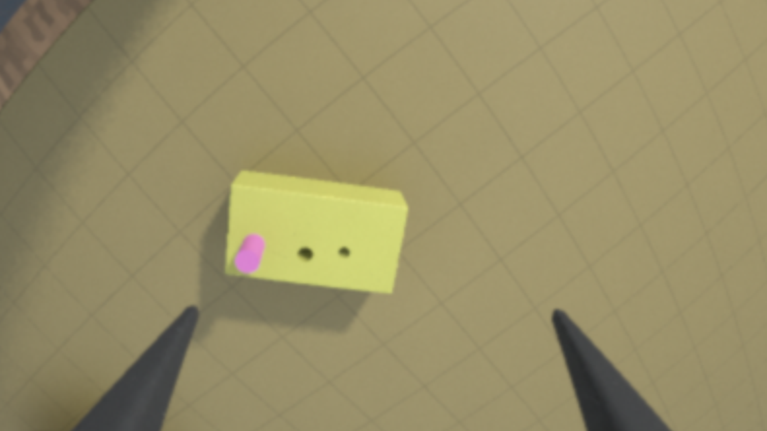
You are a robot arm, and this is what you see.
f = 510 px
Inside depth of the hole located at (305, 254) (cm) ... 1.1
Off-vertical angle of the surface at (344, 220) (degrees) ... 90
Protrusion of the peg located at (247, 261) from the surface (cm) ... 1.9
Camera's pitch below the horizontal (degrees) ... 71
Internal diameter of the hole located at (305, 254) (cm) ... 0.7
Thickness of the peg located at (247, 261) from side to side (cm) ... 1.0
